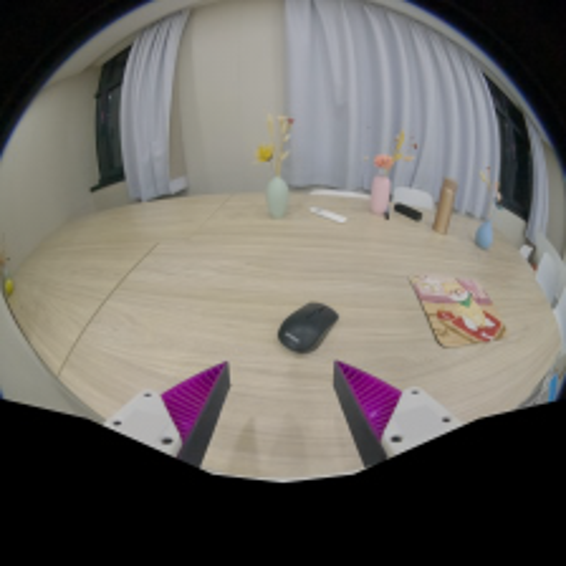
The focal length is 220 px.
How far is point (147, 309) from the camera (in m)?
0.37
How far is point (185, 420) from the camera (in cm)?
8.2
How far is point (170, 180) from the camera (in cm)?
110.4
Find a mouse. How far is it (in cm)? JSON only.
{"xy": [307, 327], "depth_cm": 30.9}
